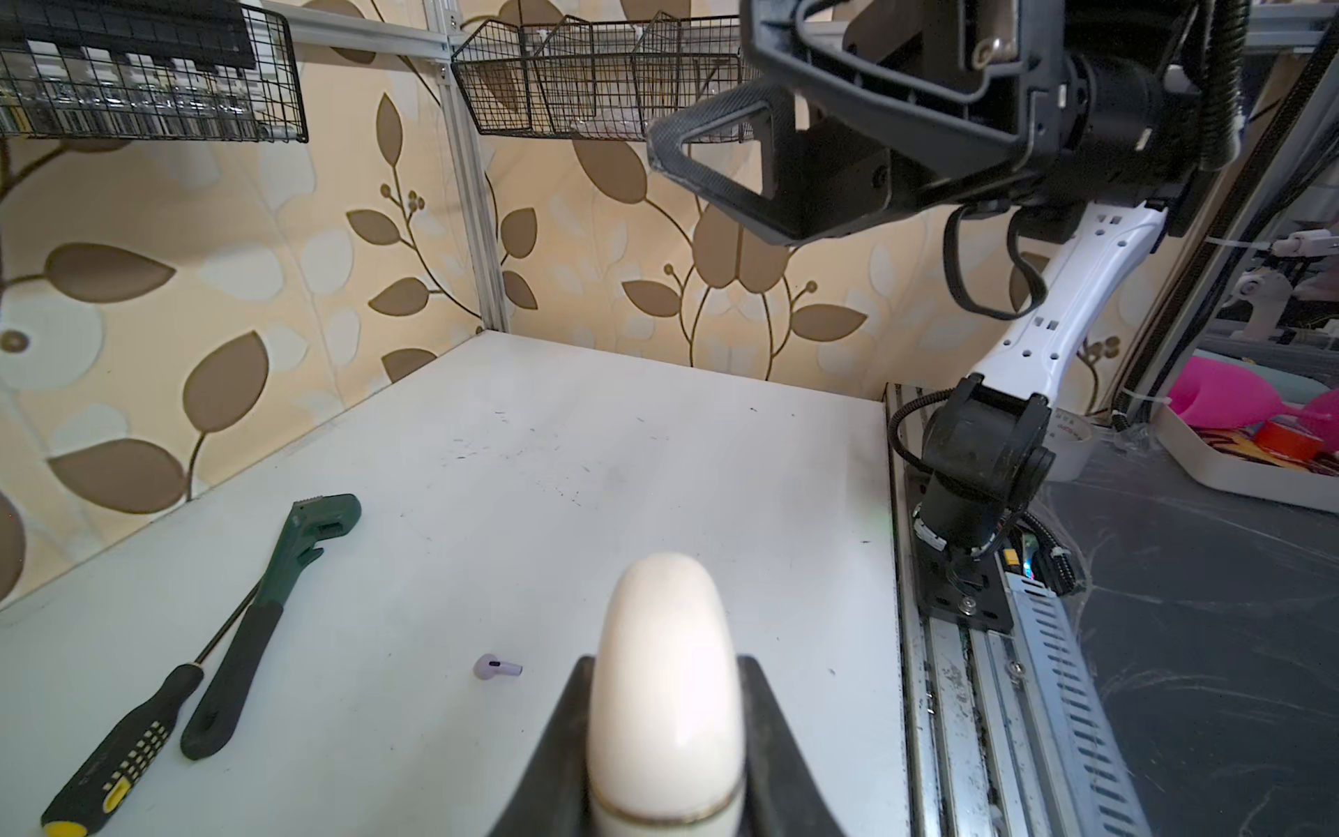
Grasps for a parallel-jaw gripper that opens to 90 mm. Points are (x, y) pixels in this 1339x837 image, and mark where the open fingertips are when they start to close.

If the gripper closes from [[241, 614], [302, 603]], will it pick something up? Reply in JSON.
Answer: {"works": true}

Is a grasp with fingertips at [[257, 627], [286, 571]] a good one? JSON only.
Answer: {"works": false, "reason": "too_narrow"}

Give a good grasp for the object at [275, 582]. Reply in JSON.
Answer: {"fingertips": [[250, 594], [299, 591]]}

